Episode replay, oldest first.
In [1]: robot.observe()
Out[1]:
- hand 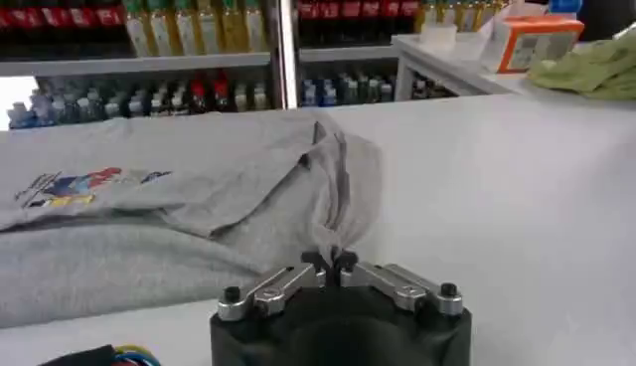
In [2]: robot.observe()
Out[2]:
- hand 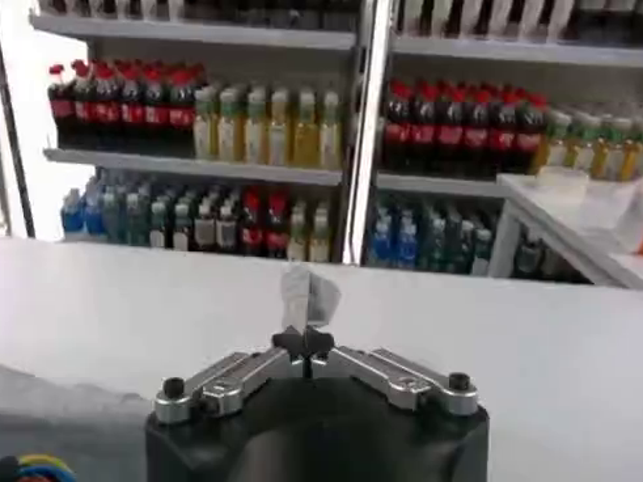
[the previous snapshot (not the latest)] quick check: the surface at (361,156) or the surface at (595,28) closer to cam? The surface at (361,156).
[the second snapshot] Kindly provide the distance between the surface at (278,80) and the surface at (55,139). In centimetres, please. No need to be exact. About 73 cm.
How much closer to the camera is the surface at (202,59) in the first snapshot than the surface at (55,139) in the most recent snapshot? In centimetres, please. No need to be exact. 17 cm.
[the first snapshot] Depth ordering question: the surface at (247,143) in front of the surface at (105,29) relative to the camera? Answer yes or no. Yes.
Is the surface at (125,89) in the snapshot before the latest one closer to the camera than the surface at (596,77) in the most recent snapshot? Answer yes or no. Yes.
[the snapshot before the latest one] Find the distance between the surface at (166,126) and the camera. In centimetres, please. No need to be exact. About 40 cm.
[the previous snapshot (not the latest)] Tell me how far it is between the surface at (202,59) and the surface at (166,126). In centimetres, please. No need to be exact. About 79 cm.
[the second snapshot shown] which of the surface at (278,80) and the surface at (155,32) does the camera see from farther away The surface at (278,80).
